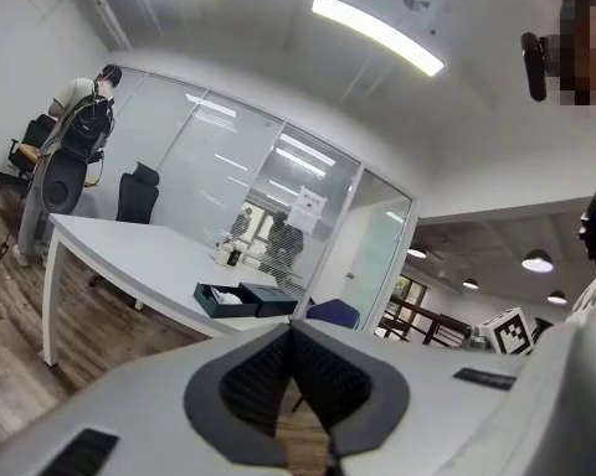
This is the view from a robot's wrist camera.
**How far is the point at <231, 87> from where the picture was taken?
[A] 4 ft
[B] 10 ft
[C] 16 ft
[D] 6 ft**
D

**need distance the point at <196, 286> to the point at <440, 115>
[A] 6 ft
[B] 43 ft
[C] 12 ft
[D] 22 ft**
C

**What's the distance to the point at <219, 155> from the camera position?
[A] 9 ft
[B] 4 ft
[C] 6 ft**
C

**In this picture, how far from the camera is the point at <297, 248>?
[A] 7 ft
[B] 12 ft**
A

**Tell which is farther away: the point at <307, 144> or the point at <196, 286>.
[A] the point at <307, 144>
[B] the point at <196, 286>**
A

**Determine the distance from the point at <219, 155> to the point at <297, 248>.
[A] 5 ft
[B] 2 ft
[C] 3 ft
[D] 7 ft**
A

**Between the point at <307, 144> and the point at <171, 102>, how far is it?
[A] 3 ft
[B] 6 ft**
B

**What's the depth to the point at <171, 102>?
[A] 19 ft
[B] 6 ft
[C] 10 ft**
B

